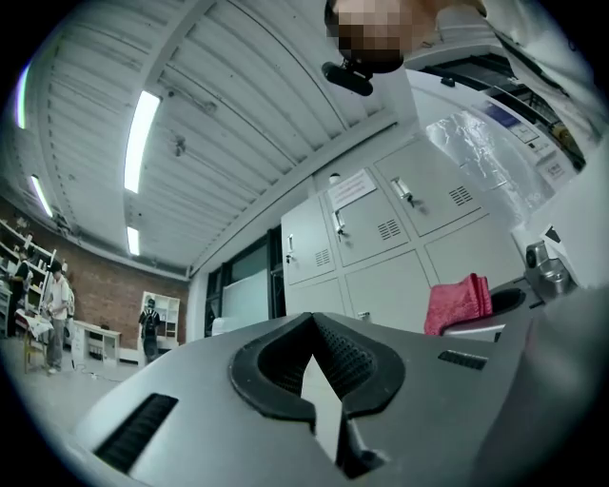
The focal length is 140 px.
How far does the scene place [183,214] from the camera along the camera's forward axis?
201.1 centimetres

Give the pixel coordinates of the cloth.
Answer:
[460, 302]

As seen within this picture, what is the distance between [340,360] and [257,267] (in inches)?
96.53

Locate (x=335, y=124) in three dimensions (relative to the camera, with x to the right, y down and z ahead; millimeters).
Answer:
(293, -1261, 1264)

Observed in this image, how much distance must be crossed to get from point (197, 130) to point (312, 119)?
1.211 m

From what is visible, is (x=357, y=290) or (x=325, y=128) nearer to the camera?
(x=357, y=290)

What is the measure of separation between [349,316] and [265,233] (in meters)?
2.160

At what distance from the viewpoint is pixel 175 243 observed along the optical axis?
8.770ft

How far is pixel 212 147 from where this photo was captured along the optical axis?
1261mm

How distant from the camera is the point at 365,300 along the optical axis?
44.2 cm

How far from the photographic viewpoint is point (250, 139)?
128.9 cm

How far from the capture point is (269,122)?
1171 millimetres

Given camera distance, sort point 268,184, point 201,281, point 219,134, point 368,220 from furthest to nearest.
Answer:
point 201,281, point 268,184, point 219,134, point 368,220

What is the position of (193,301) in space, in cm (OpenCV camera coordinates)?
(-311.9, 164.3, 314.1)

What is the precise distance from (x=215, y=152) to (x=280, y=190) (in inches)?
35.62

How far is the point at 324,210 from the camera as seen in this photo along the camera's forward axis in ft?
2.283

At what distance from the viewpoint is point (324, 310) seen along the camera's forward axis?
1.701 ft

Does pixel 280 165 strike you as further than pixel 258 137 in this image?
Yes
